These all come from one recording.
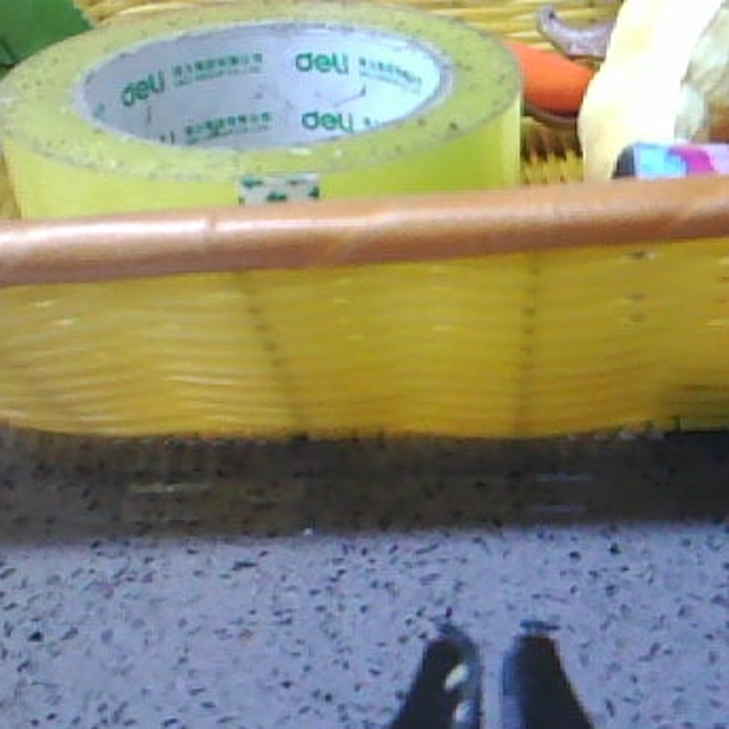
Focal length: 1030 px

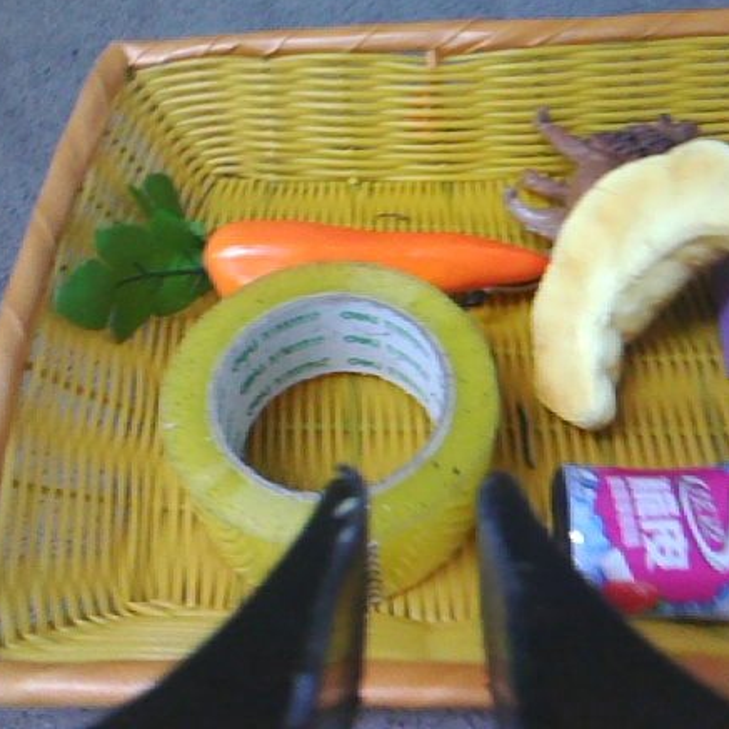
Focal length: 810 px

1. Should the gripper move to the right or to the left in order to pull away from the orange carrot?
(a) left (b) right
(b)
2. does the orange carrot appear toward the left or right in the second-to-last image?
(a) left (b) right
(b)
